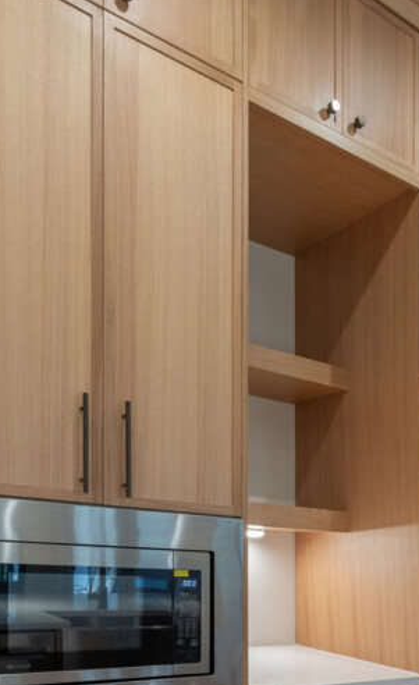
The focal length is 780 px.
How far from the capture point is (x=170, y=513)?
5.72 ft

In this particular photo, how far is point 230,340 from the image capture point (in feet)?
6.41

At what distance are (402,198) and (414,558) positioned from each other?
1126mm

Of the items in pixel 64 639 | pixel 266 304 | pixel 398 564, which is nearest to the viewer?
pixel 64 639

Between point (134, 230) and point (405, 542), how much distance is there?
47.3 inches

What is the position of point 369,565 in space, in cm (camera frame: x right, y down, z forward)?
(50, 70, 235)

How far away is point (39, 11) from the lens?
1.76 meters

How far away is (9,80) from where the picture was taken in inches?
66.7

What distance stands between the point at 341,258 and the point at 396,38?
2.26 feet

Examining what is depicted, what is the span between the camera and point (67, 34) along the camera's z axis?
1789 mm

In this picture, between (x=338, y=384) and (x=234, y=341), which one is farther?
(x=338, y=384)

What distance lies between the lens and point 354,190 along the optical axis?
2.48m

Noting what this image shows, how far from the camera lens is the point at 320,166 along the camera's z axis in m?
2.37

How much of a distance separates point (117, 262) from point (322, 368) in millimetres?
930

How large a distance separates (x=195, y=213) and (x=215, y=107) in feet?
0.95

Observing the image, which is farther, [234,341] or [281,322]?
[281,322]

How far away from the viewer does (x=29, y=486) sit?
5.13ft

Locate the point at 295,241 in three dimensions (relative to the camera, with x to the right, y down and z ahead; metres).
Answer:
(0.32, -0.36, 2.85)

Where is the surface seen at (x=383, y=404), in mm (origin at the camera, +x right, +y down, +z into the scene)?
(550, 198, 2413)

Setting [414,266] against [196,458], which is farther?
[414,266]

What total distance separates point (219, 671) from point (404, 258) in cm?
139

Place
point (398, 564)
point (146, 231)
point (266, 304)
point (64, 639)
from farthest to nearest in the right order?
point (266, 304)
point (398, 564)
point (146, 231)
point (64, 639)

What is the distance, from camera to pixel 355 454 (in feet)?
8.16
